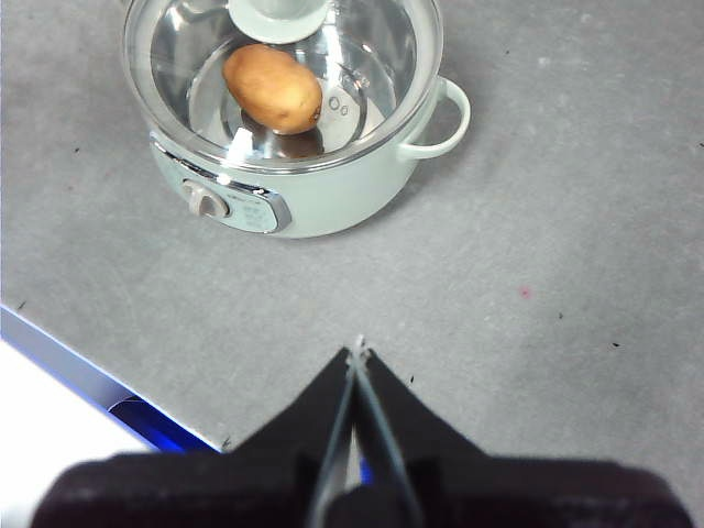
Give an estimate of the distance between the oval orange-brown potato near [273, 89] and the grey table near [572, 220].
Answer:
~30.5 cm
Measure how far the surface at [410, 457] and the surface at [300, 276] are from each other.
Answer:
38.5 cm
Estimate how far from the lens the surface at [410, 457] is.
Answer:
The surface at [410, 457] sits about 7.7 cm away.
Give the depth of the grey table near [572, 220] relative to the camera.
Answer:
About 48.4 cm from the camera.
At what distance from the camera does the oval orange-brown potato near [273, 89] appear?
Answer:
It's about 39.5 cm away.
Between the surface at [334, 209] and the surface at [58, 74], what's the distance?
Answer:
Straight line: 34.9 cm.
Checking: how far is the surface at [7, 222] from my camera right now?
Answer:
About 46.0 cm.
